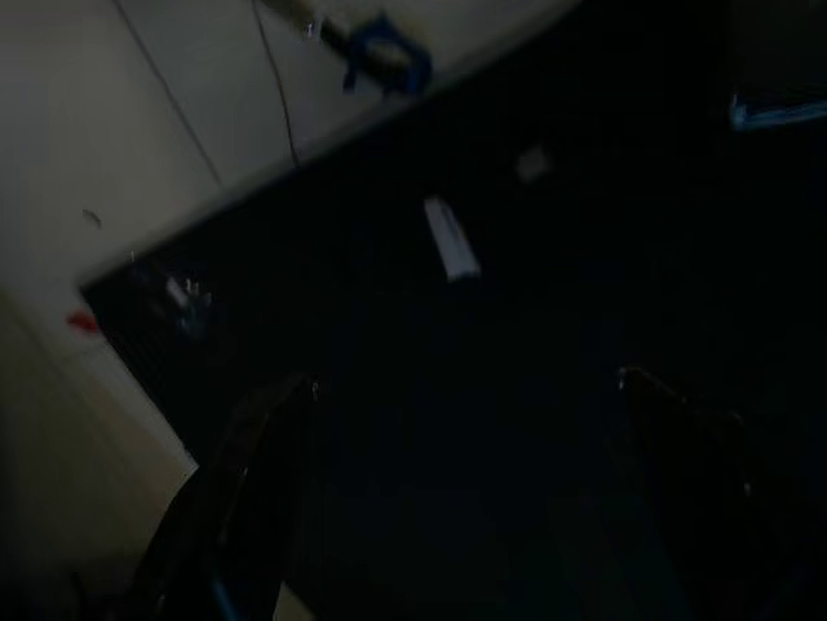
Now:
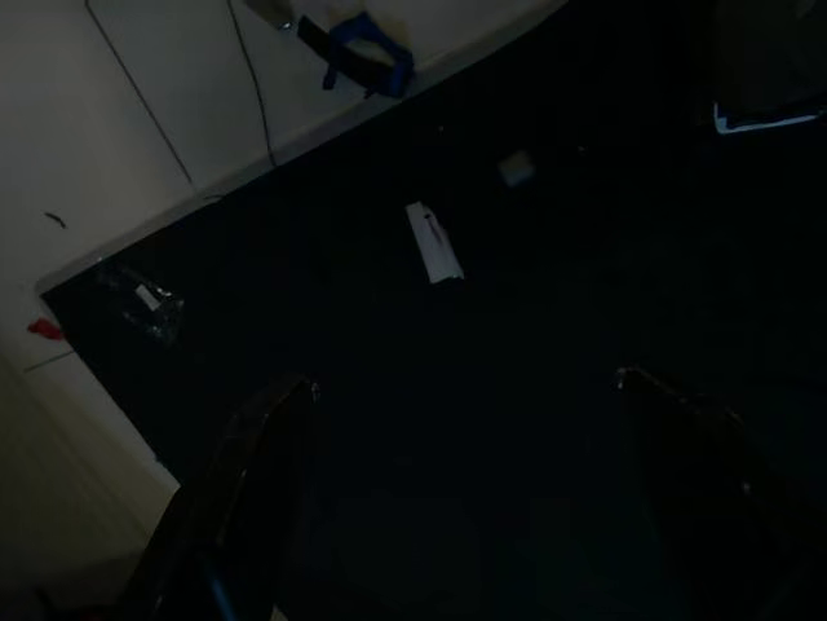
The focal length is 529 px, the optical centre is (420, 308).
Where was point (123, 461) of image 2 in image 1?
[152, 450]
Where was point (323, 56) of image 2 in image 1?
[344, 55]
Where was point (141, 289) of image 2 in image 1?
[171, 283]
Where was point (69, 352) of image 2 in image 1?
[103, 344]
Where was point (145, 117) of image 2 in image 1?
[175, 117]
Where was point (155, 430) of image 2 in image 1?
[183, 420]
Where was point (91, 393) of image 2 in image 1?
[123, 384]
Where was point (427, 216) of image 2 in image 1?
[443, 211]
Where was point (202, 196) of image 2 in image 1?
[228, 193]
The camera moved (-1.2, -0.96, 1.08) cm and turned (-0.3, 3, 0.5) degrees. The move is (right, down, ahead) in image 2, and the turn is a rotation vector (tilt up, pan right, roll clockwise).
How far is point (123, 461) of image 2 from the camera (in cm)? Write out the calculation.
Match in image 1: (152, 450)
Lens distortion: small
Corrected for the turn = (152, 450) rotated by (0.3, -3, -0.5) degrees = (118, 454)
Disparity in y = 454 − 461 = -7 px, too small to triangulate
Depth ≈ 87.1 cm
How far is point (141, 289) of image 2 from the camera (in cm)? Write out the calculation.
Match in image 1: (171, 283)
Lens distortion: small
Corrected for the turn = (171, 283) rotated by (0.3, -3, -0.5) degrees = (136, 282)
Disparity in y = 282 − 289 = -7 px, too small to triangulate
Depth ≈ 72.1 cm
